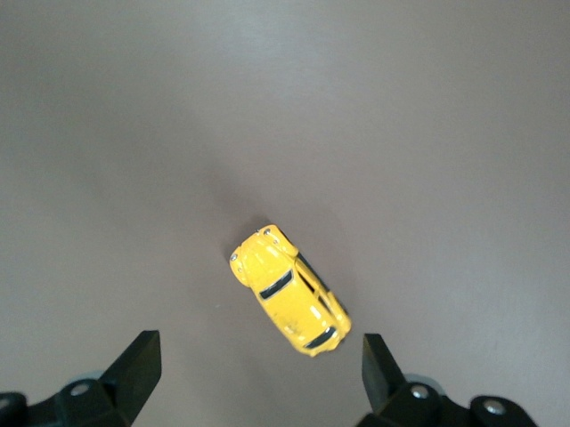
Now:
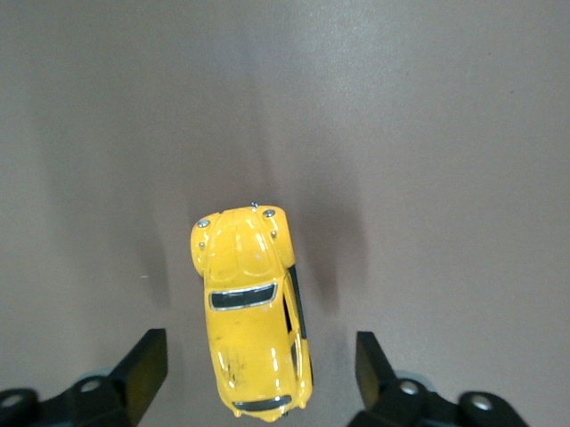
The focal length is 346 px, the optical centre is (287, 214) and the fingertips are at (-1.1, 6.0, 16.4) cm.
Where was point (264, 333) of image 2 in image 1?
[298, 299]
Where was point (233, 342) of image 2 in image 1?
[284, 312]
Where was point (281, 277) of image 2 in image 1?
[292, 263]
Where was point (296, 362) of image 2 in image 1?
[326, 306]
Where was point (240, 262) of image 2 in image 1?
[265, 268]
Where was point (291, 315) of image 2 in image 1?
[310, 281]
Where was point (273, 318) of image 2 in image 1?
[299, 288]
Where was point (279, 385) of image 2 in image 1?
[325, 324]
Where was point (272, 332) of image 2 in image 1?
[302, 296]
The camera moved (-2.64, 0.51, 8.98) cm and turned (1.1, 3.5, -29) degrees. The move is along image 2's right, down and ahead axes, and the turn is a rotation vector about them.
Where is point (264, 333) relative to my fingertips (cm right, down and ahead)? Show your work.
Match in image 1: (298, 299)
Lens distortion: small
Corrected for the turn = (298, 299) rotated by (-1.1, -3.5, 29) degrees = (233, 295)
Shift in y = 295 - 333 = -38 px
Pixels from centre = 295 - 214 = 81 px
Depth = (focal length * move down - pixels from centre * move ahead) / shift = (346 * 0.51 - 81 * 8.98) / (-38) = (176.46 - 727.38) / (-38) = -550.92 / (-38) = 14.5 cm
Right of the camera = (x - centre x) * depth / focal length = (264 - 287) * 14.5 / 346 = -1.0 cm
Down from the camera = (y - centre y) * depth / focal length = (333 - 214) * 14.5 / 346 = 5.0 cm
From the fingertips = (right, down, depth) - fingertips = (-1.0, 5.0, 14.5) - (-1.1, 6.0, 16.4) = (0.1, -1.0, -1.9) cm
Is that point where the fingertips would close? maybe
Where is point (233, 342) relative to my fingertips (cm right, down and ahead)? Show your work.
Match in image 1: (284, 312)
Lens distortion: small
Corrected for the turn = (284, 312) rotated by (-1.1, -3.5, 29) degrees = (214, 300)
Shift in y = 300 - 342 = -42 px
Pixels from centre = 300 - 214 = 86 px
Depth = (focal length * move down - pixels from centre * move ahead) / shift = (346 * 0.51 - 86 * 8.98) / (-42) = (176.46 - 772.28) / (-42) = -595.82 / (-42) = 14.2 cm
Right of the camera = (x - centre x) * depth / focal length = (233 - 287) * 14.2 / 346 = -2.2 cm
Down from the camera = (y - centre y) * depth / focal length = (342 - 214) * 14.2 / 346 = 5.3 cm
From the fingertips = (right, down, depth) - fingertips = (-2.2, 5.3, 14.2) - (-1.1, 6.0, 16.4) = (-1.1, -0.7, -2.2) cm
Is that point where the fingertips would close? yes
